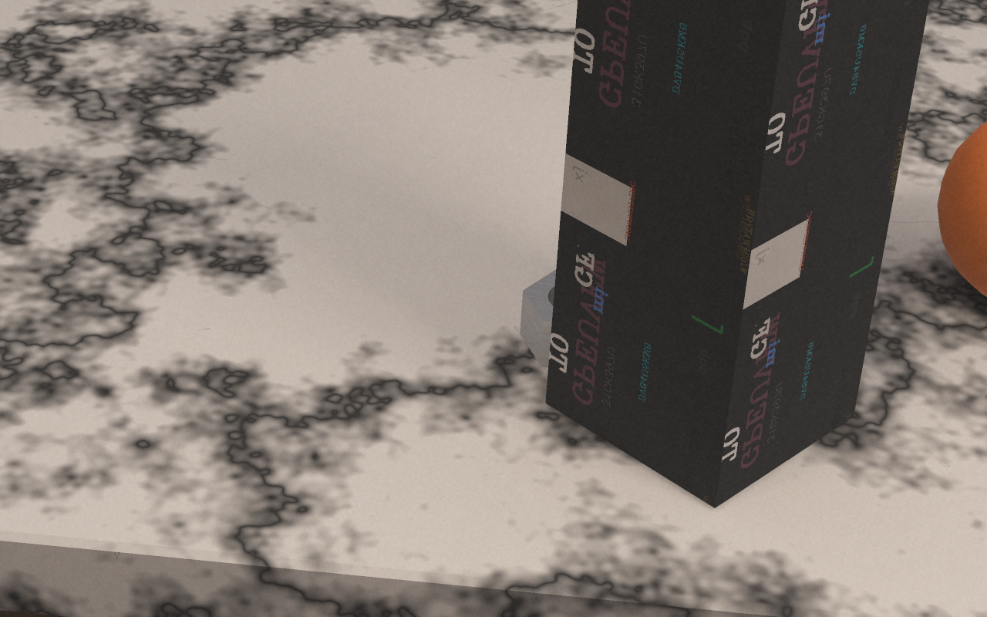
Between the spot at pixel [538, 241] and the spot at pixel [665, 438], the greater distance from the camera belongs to the spot at pixel [538, 241].
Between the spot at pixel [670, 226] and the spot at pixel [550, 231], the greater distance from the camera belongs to the spot at pixel [550, 231].
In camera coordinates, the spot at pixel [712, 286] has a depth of 0.57 m.
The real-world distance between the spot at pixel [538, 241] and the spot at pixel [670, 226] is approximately 0.15 m.
